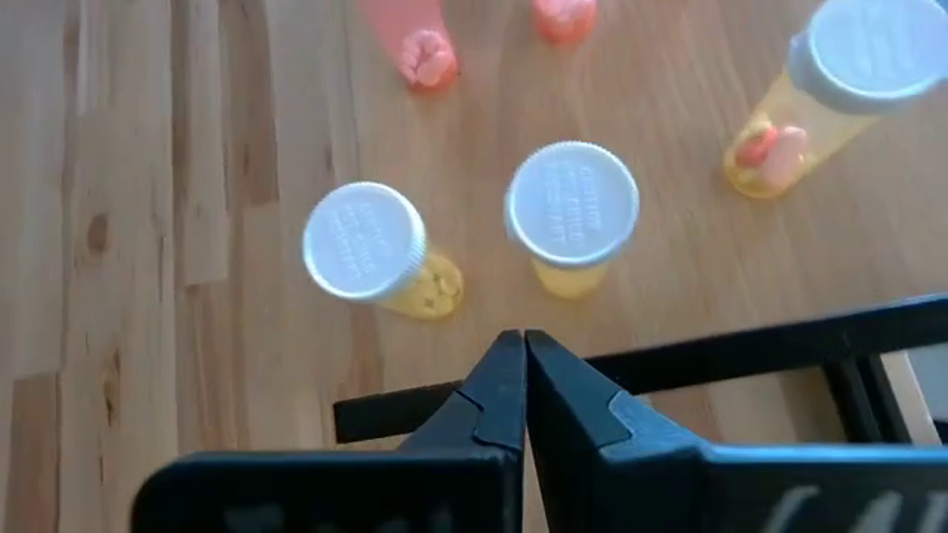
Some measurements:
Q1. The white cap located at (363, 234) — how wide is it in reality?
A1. 1in

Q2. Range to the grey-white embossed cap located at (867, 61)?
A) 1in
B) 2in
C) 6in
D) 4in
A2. D

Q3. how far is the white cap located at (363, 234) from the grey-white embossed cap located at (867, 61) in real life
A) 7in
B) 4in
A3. B

